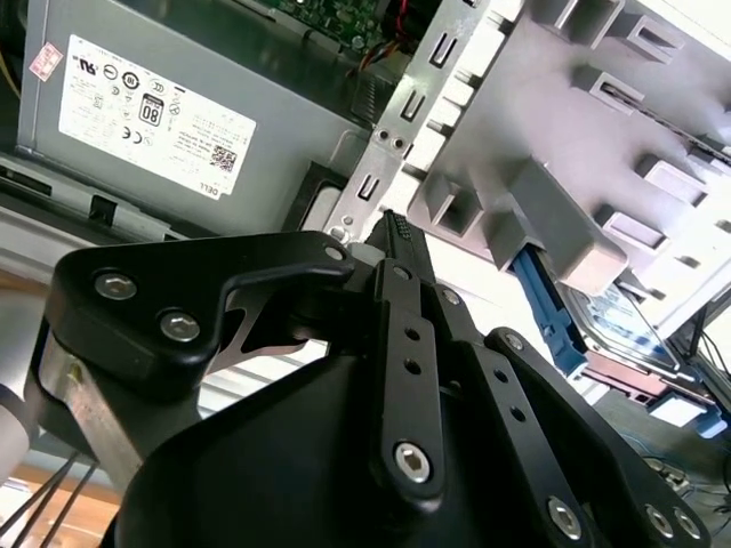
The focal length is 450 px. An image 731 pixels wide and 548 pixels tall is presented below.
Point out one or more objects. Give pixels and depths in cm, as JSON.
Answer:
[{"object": "holder plate", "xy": [572, 113], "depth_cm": 32.9}, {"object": "power supply", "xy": [173, 113], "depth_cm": 19.0}]

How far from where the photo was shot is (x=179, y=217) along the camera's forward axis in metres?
0.21

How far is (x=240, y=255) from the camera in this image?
10.0cm

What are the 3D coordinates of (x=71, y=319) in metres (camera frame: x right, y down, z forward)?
(-0.048, 0.008, 0.073)

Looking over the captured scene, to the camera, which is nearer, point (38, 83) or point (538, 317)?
point (38, 83)

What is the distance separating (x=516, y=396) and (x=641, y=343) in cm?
24.9

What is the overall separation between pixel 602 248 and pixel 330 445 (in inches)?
8.21

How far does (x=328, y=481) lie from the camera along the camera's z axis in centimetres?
6.6

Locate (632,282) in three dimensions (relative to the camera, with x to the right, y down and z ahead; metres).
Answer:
(0.218, 0.010, 0.366)

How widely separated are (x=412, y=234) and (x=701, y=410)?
24.0 cm

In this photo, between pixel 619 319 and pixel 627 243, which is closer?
pixel 619 319

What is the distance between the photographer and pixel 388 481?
6.1cm

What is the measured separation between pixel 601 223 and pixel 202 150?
0.31 m

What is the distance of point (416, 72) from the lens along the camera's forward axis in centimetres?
16.6

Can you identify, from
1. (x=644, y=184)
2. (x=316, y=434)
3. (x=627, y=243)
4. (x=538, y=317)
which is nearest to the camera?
(x=316, y=434)

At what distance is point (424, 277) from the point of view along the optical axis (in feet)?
0.43

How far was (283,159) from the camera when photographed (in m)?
0.20

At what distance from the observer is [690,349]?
3.513 feet
